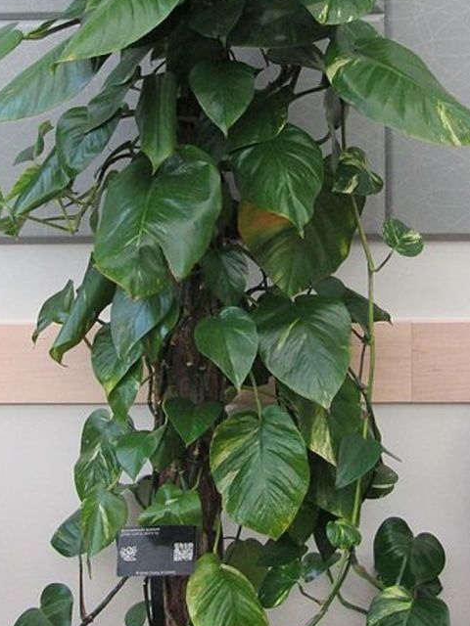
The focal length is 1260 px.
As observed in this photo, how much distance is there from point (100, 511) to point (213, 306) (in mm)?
358

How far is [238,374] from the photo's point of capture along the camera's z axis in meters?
1.73

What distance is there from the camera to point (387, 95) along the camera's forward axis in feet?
5.55

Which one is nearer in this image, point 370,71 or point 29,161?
point 370,71

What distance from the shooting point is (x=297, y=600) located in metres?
2.35

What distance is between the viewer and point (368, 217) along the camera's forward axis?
2291 millimetres

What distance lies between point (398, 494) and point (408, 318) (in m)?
0.32

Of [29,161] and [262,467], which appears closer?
[262,467]

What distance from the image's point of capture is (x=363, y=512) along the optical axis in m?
2.32

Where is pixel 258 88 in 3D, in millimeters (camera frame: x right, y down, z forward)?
(42, -395, 2198)

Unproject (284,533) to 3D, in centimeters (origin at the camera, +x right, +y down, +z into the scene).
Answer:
(8, 34, 197)

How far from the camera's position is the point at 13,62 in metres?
2.30

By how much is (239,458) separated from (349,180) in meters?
0.45

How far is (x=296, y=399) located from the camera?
1923 mm

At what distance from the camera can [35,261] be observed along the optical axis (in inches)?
92.4

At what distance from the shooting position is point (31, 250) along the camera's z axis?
2346mm

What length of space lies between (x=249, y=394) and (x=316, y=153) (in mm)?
563

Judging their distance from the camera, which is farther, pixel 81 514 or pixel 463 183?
pixel 463 183

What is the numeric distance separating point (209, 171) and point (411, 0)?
70cm

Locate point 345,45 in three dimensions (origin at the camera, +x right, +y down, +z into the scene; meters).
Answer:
(0.16, -0.38, 1.79)

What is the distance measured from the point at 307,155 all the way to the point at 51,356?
58 cm
